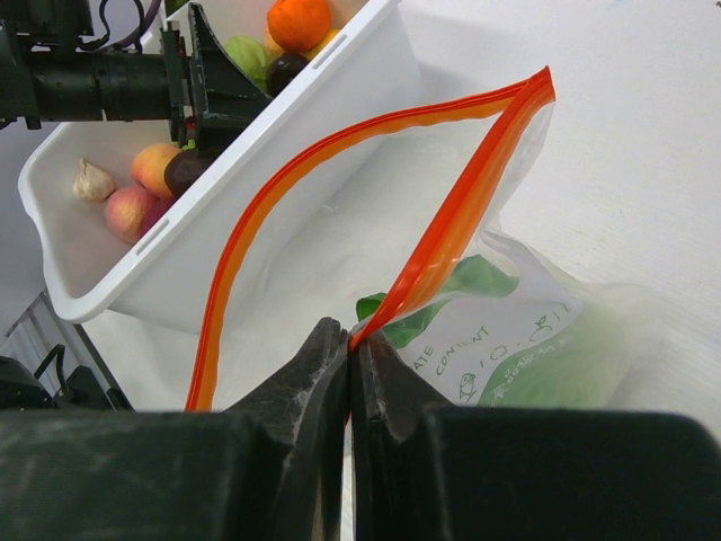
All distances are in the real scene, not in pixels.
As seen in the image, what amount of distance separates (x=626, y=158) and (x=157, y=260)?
0.40 metres

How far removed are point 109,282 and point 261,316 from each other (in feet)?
0.51

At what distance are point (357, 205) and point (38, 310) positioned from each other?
0.51 m

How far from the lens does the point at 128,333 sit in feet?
1.90

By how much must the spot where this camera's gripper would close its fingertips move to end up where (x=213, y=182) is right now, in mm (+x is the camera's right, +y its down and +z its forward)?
(-114, -88, 237)

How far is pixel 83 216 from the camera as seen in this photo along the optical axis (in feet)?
1.83

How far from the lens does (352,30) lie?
391 millimetres

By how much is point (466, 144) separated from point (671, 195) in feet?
0.61

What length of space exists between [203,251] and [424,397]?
14.82 inches

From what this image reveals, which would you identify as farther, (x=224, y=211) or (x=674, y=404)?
(x=224, y=211)

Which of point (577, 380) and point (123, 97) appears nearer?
point (577, 380)

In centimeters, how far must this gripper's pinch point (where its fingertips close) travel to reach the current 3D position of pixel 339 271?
33.4

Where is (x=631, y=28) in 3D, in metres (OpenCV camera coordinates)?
(0.252, -0.225, 0.447)

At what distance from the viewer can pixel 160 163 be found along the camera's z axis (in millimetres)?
589

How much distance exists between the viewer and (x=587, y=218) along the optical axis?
39.2cm

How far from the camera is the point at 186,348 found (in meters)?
0.53

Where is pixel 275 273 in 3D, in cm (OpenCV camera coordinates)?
(-8.9, 0.3, 51.2)

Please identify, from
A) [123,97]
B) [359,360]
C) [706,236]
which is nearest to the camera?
[359,360]

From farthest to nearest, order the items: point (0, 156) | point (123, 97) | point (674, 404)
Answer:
point (0, 156) → point (123, 97) → point (674, 404)

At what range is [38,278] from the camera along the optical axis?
70.3cm

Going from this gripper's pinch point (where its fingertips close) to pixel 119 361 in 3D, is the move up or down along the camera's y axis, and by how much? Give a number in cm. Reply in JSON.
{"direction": "down", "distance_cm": 8.9}

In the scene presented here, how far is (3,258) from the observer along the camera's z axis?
66.8cm

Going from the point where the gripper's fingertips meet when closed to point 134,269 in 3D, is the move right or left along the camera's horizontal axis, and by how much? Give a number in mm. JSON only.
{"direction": "left", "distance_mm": 175}

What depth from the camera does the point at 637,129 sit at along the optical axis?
0.40 metres

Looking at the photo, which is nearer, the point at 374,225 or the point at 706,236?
the point at 706,236

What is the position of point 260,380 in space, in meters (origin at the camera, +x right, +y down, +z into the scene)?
(-0.097, 0.106, 0.471)
